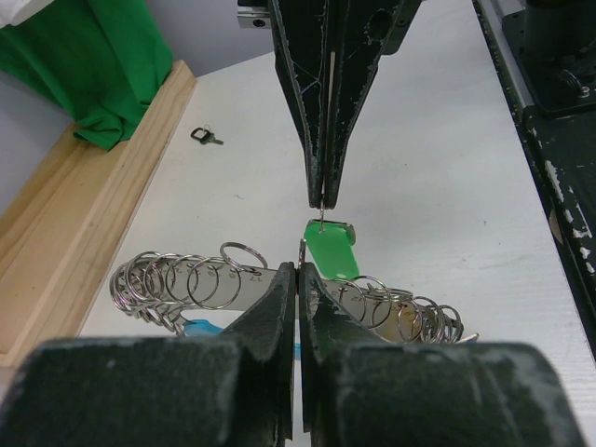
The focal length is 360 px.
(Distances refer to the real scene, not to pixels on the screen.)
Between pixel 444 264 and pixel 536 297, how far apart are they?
0.220 ft

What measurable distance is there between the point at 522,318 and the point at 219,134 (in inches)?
18.25

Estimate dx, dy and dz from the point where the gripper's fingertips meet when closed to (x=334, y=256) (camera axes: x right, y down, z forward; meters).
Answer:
(0.017, -0.003, 0.025)

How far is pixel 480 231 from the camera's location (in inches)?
11.77

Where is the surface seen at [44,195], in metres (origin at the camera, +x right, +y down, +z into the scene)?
(-0.443, -0.047, 0.614)

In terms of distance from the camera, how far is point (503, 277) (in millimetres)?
269

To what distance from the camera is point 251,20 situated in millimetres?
169

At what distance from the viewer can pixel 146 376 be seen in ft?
0.10

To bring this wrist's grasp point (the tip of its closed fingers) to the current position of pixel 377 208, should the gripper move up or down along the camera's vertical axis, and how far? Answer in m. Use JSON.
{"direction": "up", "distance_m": 0.033}

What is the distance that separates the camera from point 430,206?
13.11 inches

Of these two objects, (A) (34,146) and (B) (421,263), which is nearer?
(B) (421,263)

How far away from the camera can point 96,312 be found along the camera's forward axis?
1.360 ft

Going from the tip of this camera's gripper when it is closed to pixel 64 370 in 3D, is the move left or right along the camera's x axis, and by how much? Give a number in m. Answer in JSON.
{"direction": "left", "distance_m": 0.019}

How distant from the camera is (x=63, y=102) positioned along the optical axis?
639 millimetres

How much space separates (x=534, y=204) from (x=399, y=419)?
0.32 metres

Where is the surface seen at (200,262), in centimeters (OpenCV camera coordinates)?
(-4.3, 1.6, 15.2)

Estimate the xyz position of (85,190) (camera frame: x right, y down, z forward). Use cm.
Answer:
(-36.6, -5.4, 60.4)

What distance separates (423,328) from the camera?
0.539 ft

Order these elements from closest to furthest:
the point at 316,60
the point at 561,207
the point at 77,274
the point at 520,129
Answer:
the point at 316,60, the point at 561,207, the point at 520,129, the point at 77,274

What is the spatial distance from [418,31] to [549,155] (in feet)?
1.01

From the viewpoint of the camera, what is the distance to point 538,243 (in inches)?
10.81

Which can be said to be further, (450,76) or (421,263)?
(450,76)

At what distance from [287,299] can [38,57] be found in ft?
2.30

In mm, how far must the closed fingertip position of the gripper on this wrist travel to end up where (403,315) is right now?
52

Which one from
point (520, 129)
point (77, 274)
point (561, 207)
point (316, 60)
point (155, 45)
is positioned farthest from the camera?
point (155, 45)

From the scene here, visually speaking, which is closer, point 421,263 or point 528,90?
point 421,263

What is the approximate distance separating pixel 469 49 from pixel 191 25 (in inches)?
20.64
